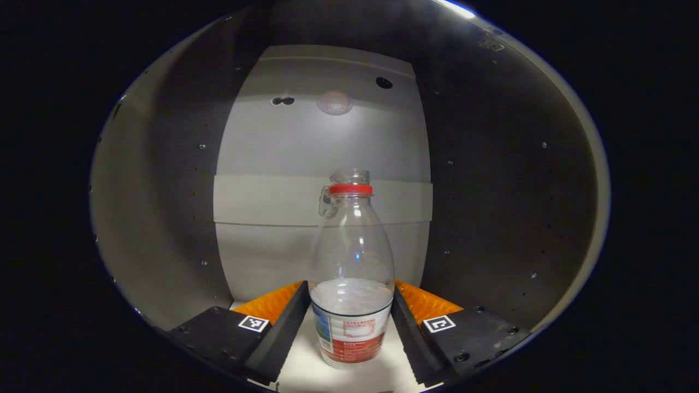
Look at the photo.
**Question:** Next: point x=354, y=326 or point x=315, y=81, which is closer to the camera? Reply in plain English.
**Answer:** Going with point x=354, y=326.

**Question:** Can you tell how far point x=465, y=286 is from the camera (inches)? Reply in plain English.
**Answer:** Depth: 7.6 inches.

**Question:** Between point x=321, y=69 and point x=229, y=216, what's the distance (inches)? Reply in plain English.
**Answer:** Best guess: 13.5 inches.

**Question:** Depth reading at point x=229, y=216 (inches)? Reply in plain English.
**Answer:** The camera is 8.4 inches from point x=229, y=216.

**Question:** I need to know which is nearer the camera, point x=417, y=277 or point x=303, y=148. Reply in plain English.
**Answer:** It's point x=303, y=148.

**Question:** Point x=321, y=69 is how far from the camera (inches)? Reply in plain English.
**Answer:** I'd say 9.9 inches.

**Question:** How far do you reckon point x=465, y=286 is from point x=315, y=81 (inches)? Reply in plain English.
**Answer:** Somewhere around 18.6 inches.

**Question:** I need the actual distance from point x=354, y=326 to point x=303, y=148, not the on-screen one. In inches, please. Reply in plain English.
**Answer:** Just about 9.9 inches.

